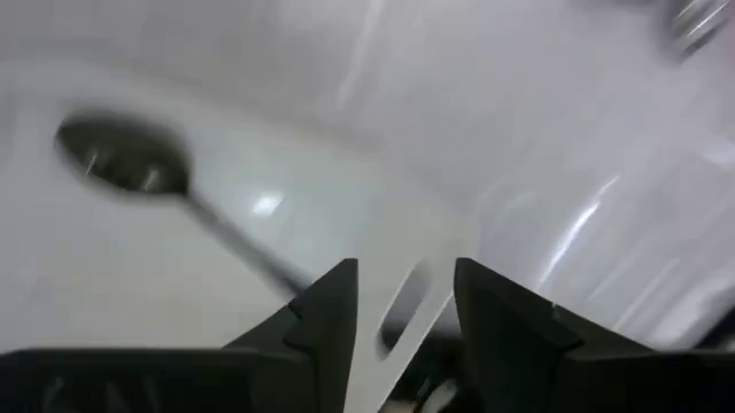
- the black spoon near x=121, y=162 → the point at x=10, y=358 length (centimetres): 17.7
- the black spoon near x=121, y=162 camera depth (centimetres): 18.3
- estimated depth of the point at x=10, y=358 (centimetres): 3.4
